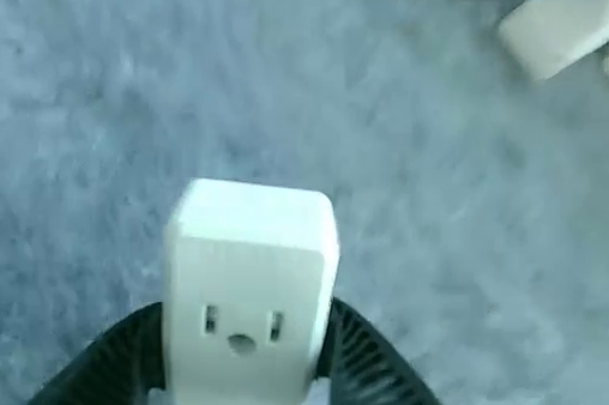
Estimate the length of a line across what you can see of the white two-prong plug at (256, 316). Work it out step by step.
Real span ≈ 3.2 cm
Opposite edges: (164, 305), (327, 325)
Span in pixels = √((327 − 164)² + (325 − 305)²) = 164 px
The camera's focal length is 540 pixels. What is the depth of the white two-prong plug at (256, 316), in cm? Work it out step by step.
Distance from the camera = focal length × real span ÷ span in pixels = 540 × 3.2 ÷ 164 = 10.5 cm
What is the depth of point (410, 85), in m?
0.201
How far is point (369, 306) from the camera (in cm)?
17.0
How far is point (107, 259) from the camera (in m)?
0.149
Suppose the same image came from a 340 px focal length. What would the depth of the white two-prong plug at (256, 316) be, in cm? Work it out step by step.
Distance from the camera = focal length × real span ÷ span in pixels = 340 × 3.2 ÷ 164 = 6.6 cm
